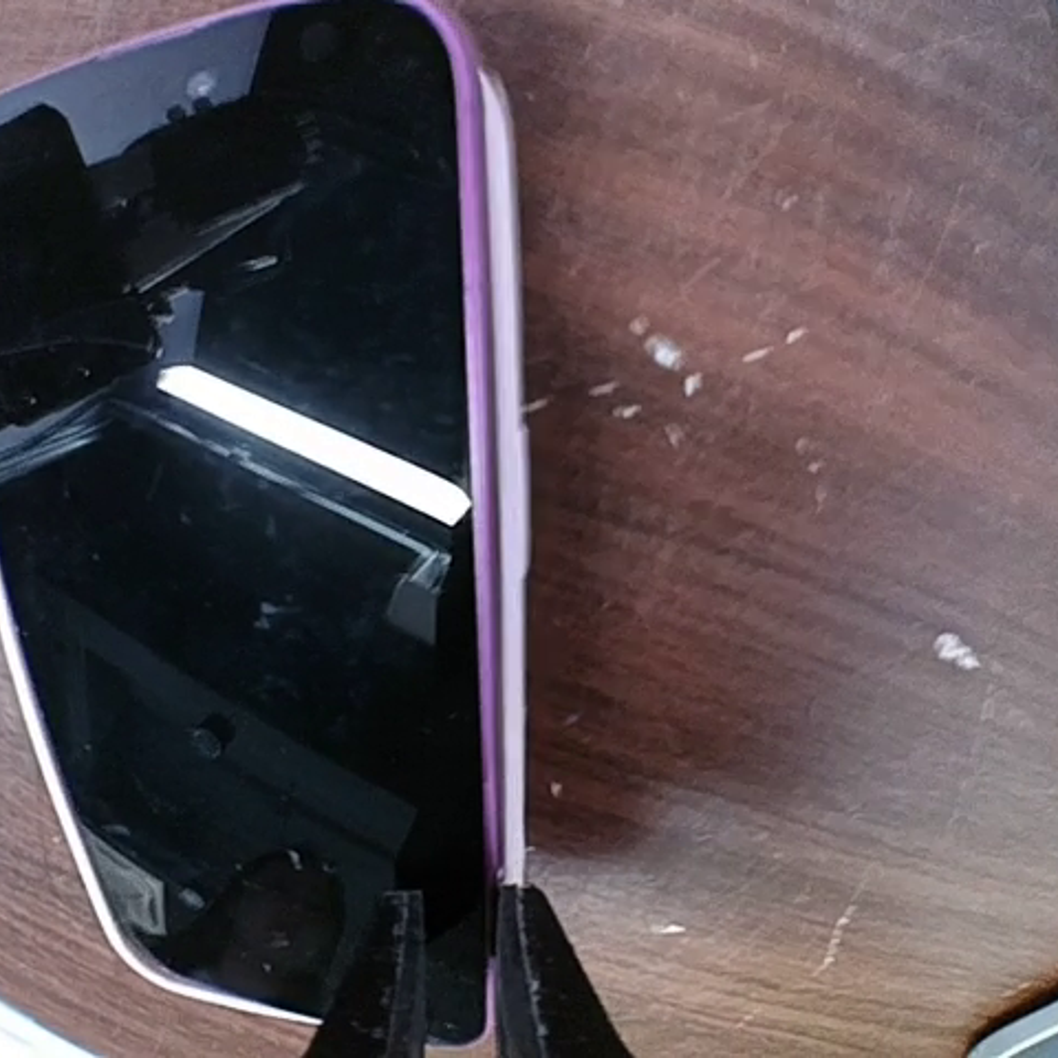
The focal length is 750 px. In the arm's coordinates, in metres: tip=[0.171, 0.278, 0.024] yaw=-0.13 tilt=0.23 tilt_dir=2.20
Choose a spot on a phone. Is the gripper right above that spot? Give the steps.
Phone: at (239, 254)
Spot straight below the gripper: (472, 917)
Error right in the picture ≈ -0.023 m
Error up in the picture ≈ 0.085 m
Picture right, in the arm's axes = (cos(yaw), sin(yaw)) = (cos(-0.13), sin(-0.13)) = (0.992, -0.130)
Picture up, in the arm's axes = (-sin(yaw), cos(yaw)) = (0.130, 0.992)
Move = error right · picture right + error up · picture up = -0.023 · (0.992, -0.130) + 0.085 · (0.130, 0.992) = (-0.012, 0.087) m
Target = tip + move = (0.171, 0.278) + (-0.012, 0.087) = (0.159, 0.365) m
Distance to move = √((-0.012)² + 0.087²) = 0.088 m
Lined up (within 0.02 m)? 0.088 ≥ 0.02, so no
